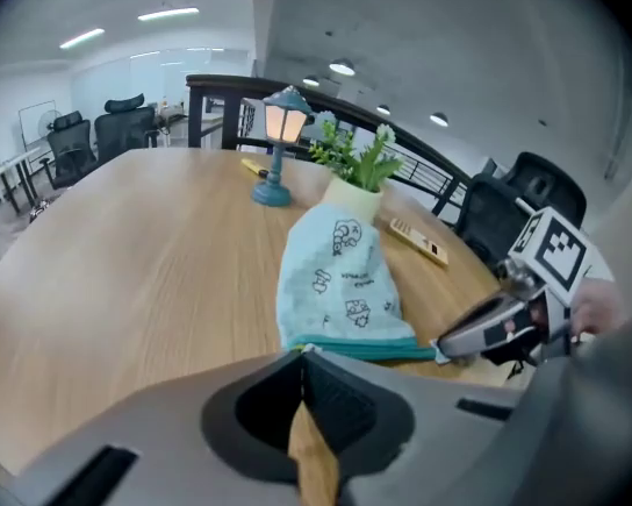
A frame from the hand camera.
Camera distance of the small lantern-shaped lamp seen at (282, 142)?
Approx. 24.3 centimetres.

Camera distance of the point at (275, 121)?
Approx. 21.7 centimetres.

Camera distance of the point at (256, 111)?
Approx. 417.6 centimetres.

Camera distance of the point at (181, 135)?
Approx. 118.9 centimetres.

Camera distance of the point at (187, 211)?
Approx. 22.8 centimetres.

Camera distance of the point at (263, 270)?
Approx. 19.1 centimetres.

